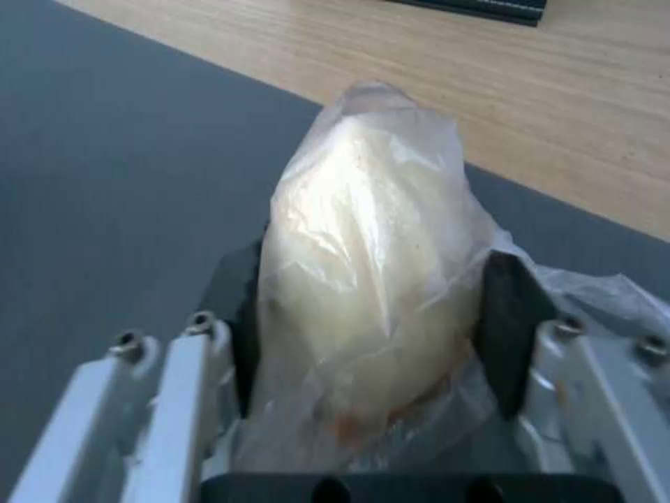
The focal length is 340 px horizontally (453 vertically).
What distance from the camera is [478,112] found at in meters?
0.184

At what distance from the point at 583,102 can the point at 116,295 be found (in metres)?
0.242

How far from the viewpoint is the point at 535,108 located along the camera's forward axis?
0.186m

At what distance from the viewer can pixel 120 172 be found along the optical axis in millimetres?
164

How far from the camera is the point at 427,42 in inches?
8.78

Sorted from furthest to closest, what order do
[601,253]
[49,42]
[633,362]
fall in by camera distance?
[49,42] > [601,253] > [633,362]

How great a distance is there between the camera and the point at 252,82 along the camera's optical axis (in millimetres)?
200

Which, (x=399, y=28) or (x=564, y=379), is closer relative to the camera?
(x=564, y=379)

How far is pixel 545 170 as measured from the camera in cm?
16.1

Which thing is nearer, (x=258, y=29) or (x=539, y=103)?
(x=539, y=103)

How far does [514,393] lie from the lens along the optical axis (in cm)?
8.7

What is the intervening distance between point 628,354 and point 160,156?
0.606ft

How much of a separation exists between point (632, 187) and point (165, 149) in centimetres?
22.3

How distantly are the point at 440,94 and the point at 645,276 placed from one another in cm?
11.4

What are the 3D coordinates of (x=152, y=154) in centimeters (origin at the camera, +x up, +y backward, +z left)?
(3.7, -17.0, 9.2)

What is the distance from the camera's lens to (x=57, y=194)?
0.516ft

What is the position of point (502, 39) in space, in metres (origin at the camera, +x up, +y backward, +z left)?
(0.105, -0.224, -0.110)
